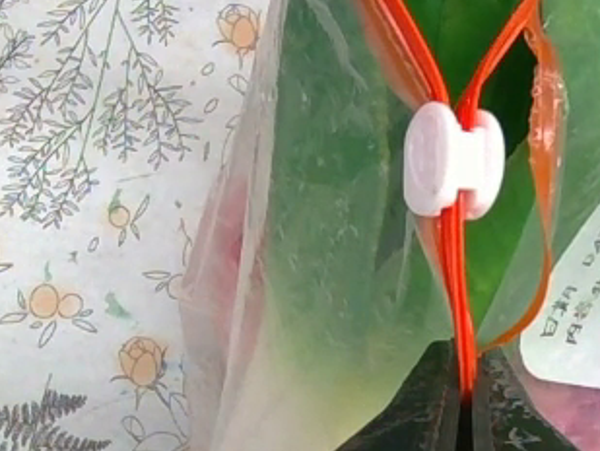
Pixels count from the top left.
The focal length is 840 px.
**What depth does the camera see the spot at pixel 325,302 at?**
The depth is 15.5 centimetres.

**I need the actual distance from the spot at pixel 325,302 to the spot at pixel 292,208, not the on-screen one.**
1.8 centimetres

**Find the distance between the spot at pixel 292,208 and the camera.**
Close to 15.5 centimetres.

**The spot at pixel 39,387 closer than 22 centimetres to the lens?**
No

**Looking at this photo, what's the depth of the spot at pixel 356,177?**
Approximately 14.0 centimetres.

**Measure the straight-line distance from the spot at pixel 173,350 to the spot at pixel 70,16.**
roughly 14.2 centimetres

